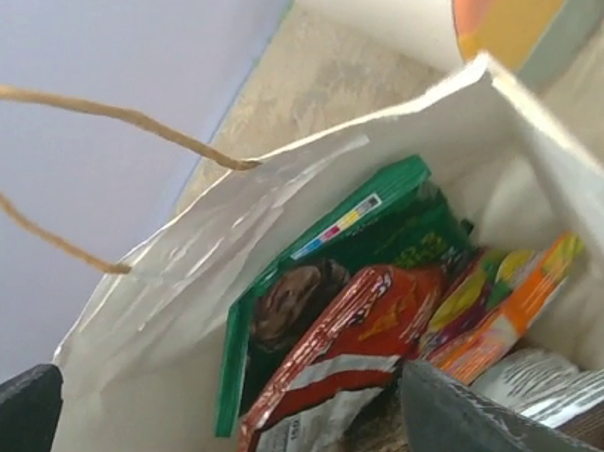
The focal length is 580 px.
how far do the fingers have to go forward to get to the green packet at (417, 239)
Roughly is fine. Answer in a sentence.
Along the gripper's pointing direction, the green packet at (417, 239) lies ahead of the fingertips by 8 inches.
What depth would a depth sensor at the camera report for the orange packet at (502, 291)? Roughly is fine. Answer in a sentence.
The orange packet at (502, 291) appears at a camera distance of 14 inches.
How big is the sideways gap from the hand to the green packet at (417, 239), and which way? Roughly is fine. Answer in a sentence.
Taken left-right from the claw, the green packet at (417, 239) is located 5 inches right.
My fingers vs the orange packet at (502, 291): how far apart, left to right? Roughly is fine. Answer in a sentence.
The sideways correction needed to align the end effector with the orange packet at (502, 291) is 6 inches right.
